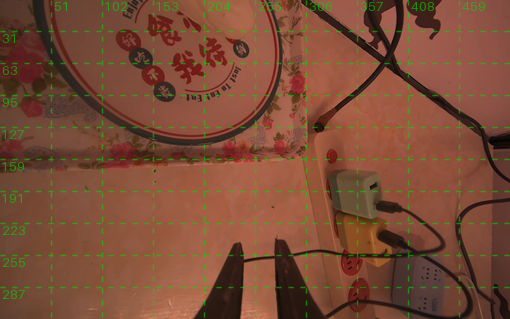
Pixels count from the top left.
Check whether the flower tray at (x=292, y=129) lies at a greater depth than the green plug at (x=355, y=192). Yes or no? Yes.
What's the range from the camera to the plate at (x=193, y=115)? 176 millimeters.
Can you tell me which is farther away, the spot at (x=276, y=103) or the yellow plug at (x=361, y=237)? The spot at (x=276, y=103).
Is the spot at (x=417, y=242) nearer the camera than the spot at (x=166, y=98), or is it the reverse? The spot at (x=166, y=98).
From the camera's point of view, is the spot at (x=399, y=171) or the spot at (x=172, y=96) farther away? The spot at (x=399, y=171).
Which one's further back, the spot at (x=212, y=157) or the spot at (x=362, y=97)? The spot at (x=362, y=97).
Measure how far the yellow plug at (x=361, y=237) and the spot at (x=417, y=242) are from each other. 262 millimeters.
